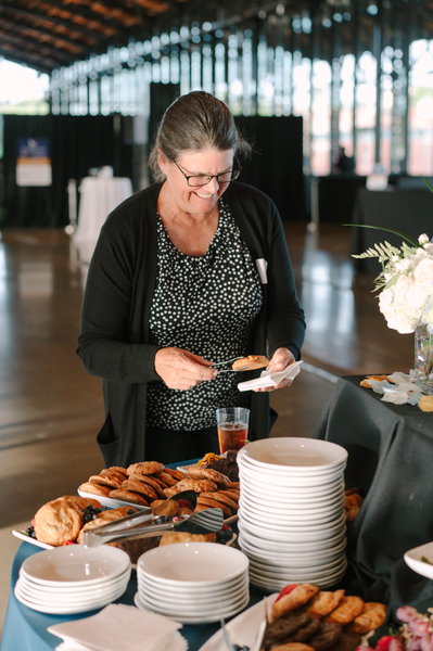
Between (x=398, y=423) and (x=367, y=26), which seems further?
(x=367, y=26)

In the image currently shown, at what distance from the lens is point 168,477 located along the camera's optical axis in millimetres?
1469

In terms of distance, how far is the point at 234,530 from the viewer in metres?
1.31

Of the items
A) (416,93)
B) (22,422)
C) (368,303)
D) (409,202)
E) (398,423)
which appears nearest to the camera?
(398,423)

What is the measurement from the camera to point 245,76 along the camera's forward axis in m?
18.3

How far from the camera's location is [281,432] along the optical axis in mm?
4156

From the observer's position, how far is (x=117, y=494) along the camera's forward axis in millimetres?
1353

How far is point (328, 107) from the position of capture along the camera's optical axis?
16.3m

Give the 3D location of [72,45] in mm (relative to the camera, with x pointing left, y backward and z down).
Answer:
(5174, -24734, -10055)

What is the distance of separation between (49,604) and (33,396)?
390cm

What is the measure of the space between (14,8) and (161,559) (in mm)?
22768

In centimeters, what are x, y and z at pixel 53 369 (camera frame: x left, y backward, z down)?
(129, -548, 35)

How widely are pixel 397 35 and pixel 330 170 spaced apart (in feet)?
13.5

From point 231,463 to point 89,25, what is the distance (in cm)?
2345

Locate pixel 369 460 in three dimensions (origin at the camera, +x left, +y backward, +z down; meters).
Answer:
(-0.29, -1.30, 0.26)

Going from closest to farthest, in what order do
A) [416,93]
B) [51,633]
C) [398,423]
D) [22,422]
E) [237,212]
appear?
[51,633] → [398,423] → [237,212] → [22,422] → [416,93]

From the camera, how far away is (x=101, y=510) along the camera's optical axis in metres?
1.29

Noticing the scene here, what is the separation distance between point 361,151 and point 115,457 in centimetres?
1444

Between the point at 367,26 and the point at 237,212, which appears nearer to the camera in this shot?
the point at 237,212

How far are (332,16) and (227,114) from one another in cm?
1519

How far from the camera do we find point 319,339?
6109mm

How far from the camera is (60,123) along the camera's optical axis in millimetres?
18969

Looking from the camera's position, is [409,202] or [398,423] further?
[409,202]
